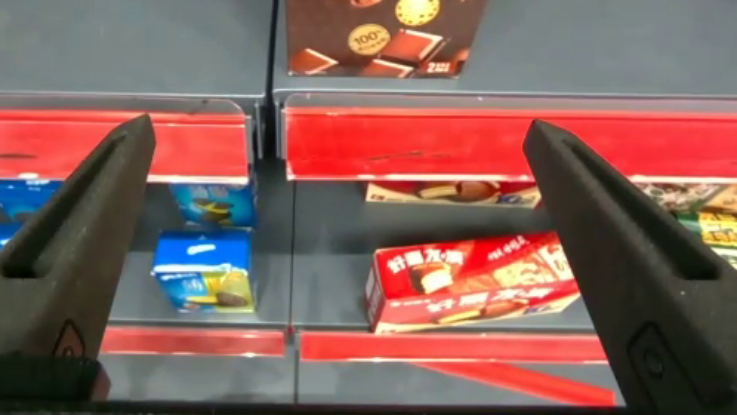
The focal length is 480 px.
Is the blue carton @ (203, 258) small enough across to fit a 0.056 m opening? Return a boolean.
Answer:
false
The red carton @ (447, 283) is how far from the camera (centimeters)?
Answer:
49 cm
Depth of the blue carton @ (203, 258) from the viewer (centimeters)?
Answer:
49 cm
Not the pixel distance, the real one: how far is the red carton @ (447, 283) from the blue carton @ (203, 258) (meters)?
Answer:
0.25 m
